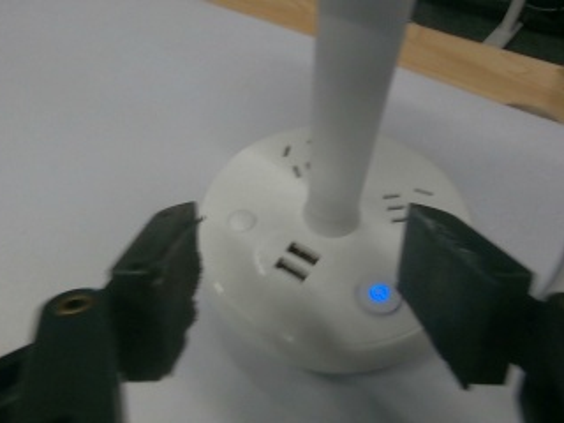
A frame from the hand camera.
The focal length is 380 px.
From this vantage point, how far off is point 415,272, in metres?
0.09 m
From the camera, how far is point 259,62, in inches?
11 in
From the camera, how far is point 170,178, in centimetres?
22 cm
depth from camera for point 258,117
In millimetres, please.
247 mm
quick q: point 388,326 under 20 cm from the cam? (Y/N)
Y
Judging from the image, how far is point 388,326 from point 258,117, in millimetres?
159 mm
